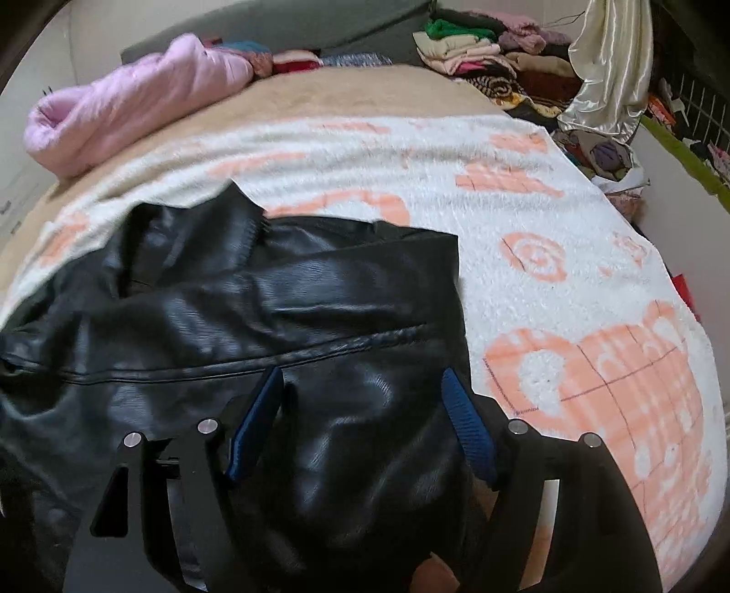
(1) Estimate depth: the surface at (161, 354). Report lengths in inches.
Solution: Roughly 4.6in from the viewpoint.
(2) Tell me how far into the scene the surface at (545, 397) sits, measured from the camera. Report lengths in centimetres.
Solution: About 12.8cm.
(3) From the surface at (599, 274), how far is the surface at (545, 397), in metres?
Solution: Estimated: 0.145m.
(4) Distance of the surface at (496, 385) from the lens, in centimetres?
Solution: The surface at (496, 385) sits about 13.6cm away.
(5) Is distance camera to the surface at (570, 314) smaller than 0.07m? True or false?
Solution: False.
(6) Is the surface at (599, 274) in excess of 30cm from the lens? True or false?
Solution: False.
